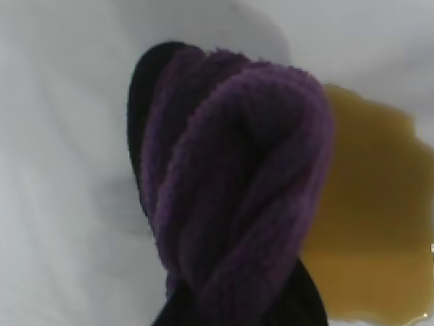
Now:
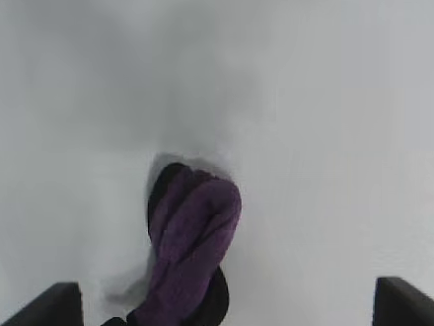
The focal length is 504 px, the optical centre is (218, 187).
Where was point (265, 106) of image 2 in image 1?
out of view
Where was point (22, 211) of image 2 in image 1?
[18, 68]
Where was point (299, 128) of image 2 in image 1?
out of view
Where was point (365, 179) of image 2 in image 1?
out of view
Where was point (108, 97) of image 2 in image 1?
out of view
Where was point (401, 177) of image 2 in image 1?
out of view
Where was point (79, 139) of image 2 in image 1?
out of view
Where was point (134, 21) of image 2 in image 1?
out of view
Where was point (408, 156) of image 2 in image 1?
out of view
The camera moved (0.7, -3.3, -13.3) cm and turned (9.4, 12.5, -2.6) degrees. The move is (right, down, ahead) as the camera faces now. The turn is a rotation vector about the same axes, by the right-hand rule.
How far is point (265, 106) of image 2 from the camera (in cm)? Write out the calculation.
Same point in image 1: out of view, so can't triangulate
Depth by eye ≈ 27.8 cm
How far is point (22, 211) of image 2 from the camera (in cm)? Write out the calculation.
Same point in image 1: (18, 68)
Lens distortion: small
With the camera's turn undone = (18, 68) rotated by (-9.4, -12.5, 2.6) degrees = (-111, 132)
Disparity in x = -111 - 22 = -133 px
Pixels from centre = -111 - 218 = -329 px
Depth = (focal length · move right - pixels from centre · move ahead) / disparity = (504 · 0.7 - (-329) · (-13.3)) / (-133) = (352.8 - 4375.7) / (-133) = -4022.9 / (-133) = 30.2 cm
